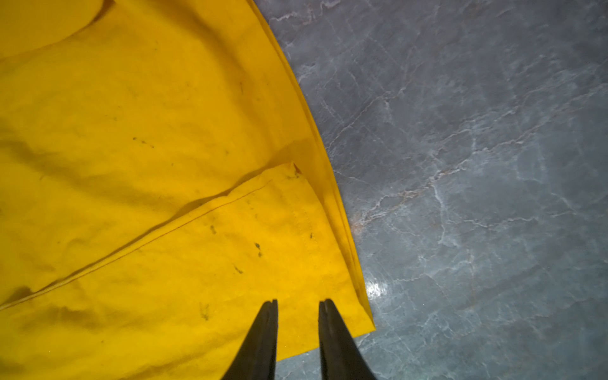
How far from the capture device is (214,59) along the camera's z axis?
0.461 feet

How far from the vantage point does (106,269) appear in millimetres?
160

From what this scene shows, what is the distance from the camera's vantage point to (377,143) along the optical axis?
146 mm

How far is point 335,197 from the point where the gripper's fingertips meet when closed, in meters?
0.076

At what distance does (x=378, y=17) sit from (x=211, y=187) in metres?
0.153

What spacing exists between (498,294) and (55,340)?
1.114 feet

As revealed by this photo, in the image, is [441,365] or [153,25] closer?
[153,25]

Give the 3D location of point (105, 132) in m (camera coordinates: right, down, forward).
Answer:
(-0.135, -0.037, 0.149)

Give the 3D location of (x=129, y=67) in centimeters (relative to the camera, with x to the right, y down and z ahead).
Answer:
(-11.4, -7.7, 14.3)

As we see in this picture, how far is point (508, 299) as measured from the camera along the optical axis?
6.07 inches

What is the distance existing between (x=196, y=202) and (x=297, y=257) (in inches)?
3.20

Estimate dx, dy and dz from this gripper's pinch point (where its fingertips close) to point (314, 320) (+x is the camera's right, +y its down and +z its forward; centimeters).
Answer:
(1.1, 4.1, 6.4)

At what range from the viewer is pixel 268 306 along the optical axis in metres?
0.086

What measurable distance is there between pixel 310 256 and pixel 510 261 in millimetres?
143

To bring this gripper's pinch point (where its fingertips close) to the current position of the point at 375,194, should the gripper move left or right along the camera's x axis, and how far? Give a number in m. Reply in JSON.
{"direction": "right", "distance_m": 0.054}

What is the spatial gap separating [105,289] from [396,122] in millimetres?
242

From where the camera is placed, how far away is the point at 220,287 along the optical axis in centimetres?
15.8

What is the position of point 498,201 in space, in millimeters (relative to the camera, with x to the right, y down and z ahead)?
(139, 8, 147)

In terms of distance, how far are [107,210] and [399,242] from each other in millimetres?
213

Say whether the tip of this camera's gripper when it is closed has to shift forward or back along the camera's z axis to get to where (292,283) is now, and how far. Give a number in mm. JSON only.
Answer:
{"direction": "forward", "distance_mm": 62}

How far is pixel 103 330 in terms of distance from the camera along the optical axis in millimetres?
165

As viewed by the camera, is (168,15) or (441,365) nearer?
(168,15)

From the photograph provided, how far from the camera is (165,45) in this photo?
14.1cm

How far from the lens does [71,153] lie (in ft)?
0.499
